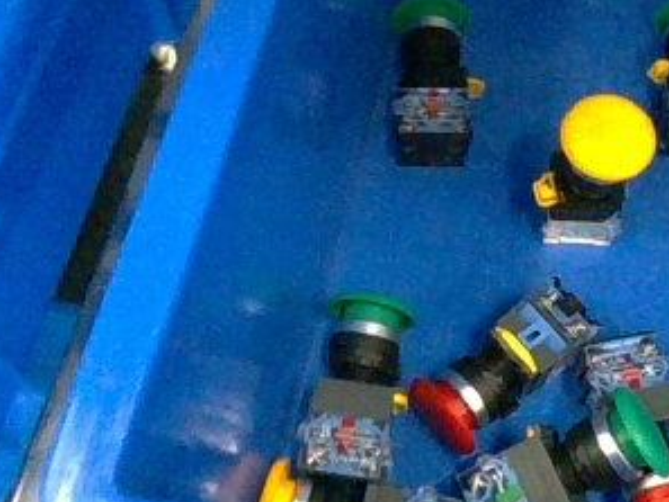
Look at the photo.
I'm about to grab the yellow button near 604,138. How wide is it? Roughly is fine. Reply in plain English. 4 cm wide.
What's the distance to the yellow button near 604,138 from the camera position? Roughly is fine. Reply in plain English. Depth: 35 cm.
